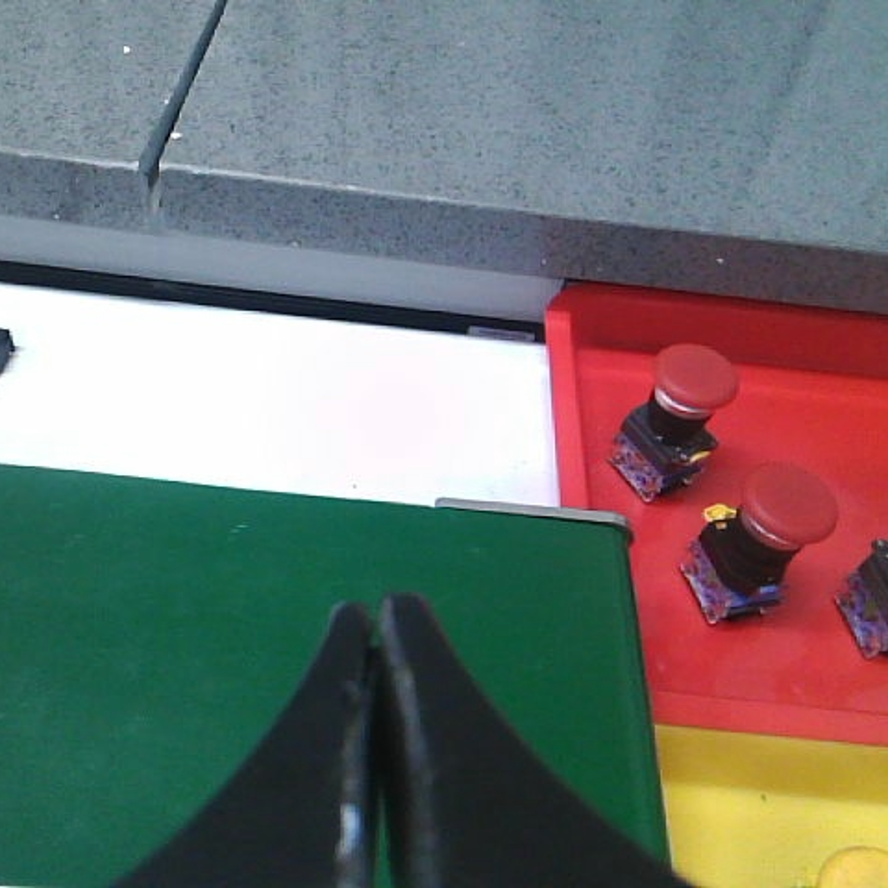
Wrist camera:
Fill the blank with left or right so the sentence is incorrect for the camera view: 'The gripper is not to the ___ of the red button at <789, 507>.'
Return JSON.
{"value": "left"}
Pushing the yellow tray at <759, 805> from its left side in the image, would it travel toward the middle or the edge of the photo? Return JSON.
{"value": "the edge"}
